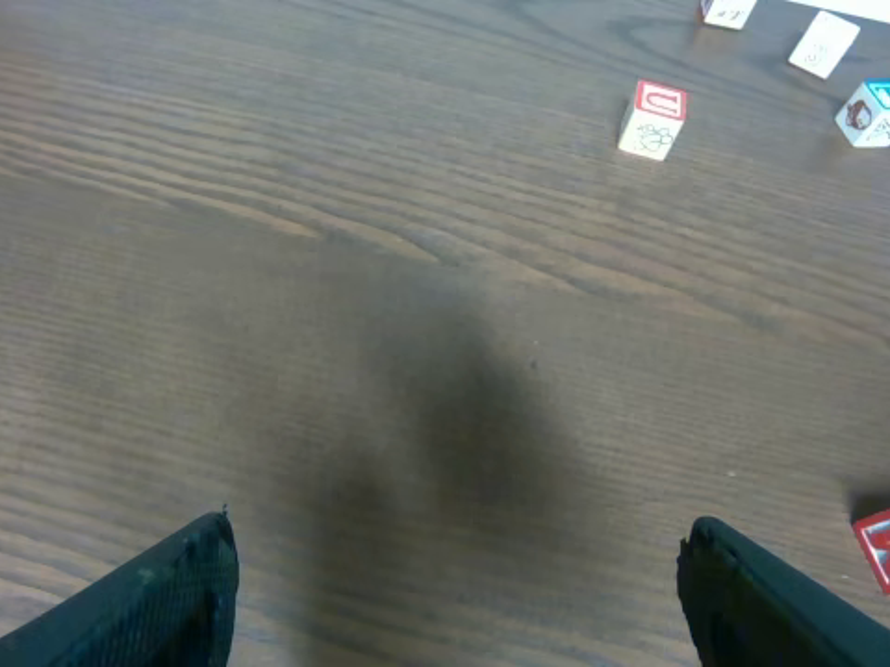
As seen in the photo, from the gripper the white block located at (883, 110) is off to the right.
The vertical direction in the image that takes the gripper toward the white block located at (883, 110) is up.
